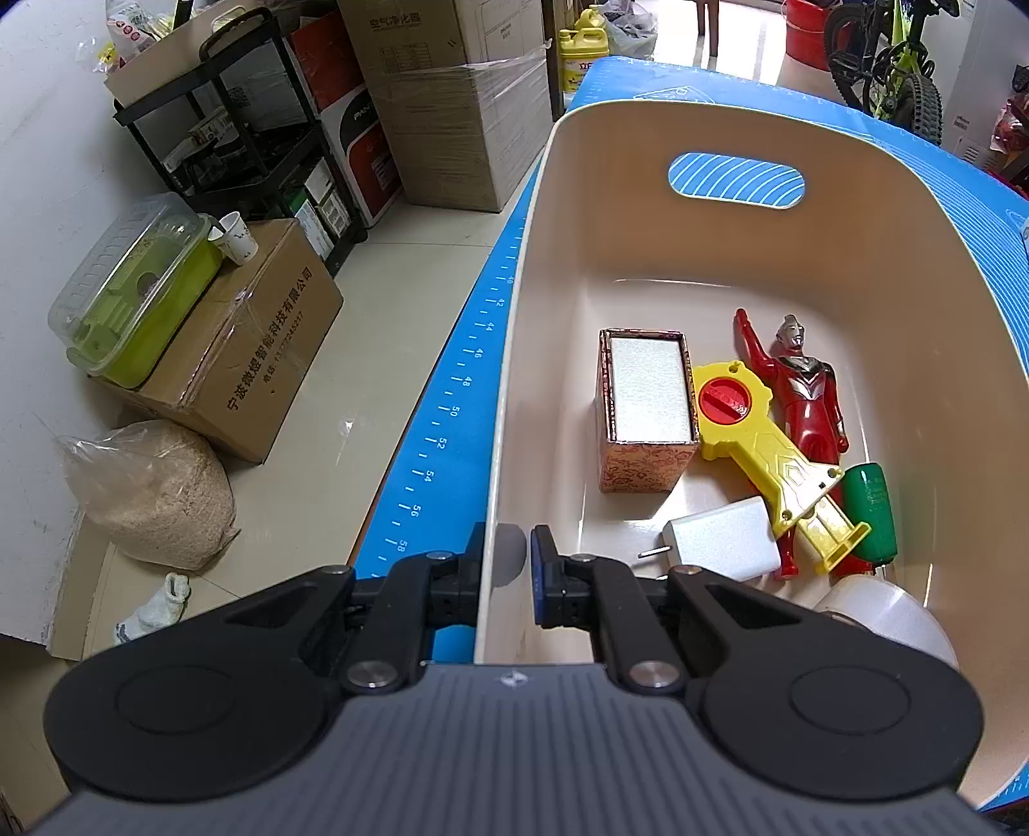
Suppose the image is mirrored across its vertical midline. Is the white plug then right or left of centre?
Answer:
left
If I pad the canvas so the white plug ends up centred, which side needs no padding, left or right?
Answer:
left
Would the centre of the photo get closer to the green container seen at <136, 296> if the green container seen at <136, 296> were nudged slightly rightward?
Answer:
yes
